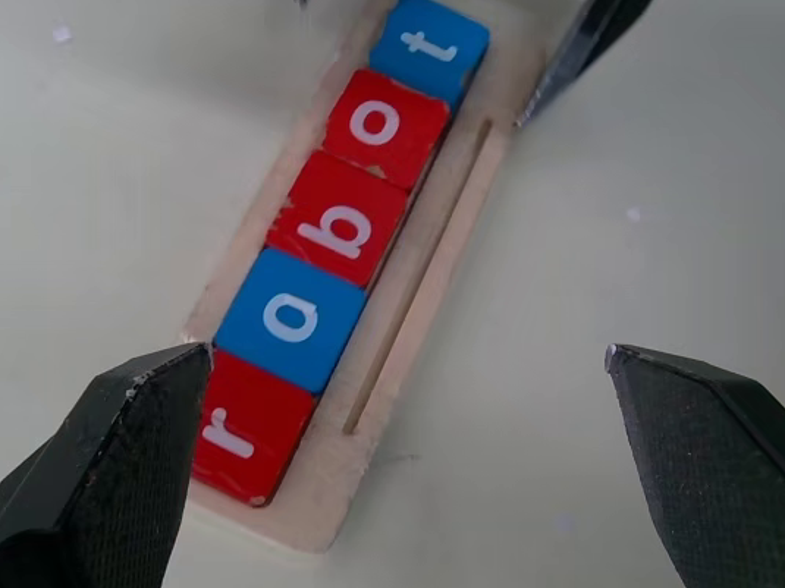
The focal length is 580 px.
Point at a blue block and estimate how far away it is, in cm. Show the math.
Location: (291, 318)
Endpoints: (238, 292), (345, 345)
Span in pixels = √((345 − 238)² + (345 − 292)²) = 119 px
True span ≈ 3.2 cm
Depth = focal length × true span ÷ span in pixels = 580 × 3.2 ÷ 119 = 15.6 cm
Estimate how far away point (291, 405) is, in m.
0.147
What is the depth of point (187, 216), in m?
0.166
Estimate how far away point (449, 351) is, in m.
0.163
